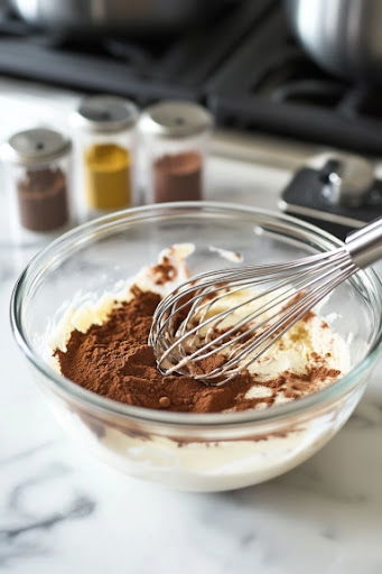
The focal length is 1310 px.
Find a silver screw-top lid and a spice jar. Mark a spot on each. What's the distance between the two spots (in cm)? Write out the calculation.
Silver screw-top lid: at (175, 119), depth ≈ 95.5 cm
Spice jar: at (105, 153), depth ≈ 97.0 cm
Gap in the image plane ≈ 5.6 cm
Depth gap = 97.0 - 95.5 = 1.5 cm
Total distance = √(gap in the image plane² + depth gap²) = √(5.6² + 1.5²) = 5.8 cm
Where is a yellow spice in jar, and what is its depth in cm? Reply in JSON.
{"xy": [108, 176], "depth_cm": 96.1}
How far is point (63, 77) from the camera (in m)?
1.094
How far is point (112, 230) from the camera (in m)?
0.851
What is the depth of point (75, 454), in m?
0.778
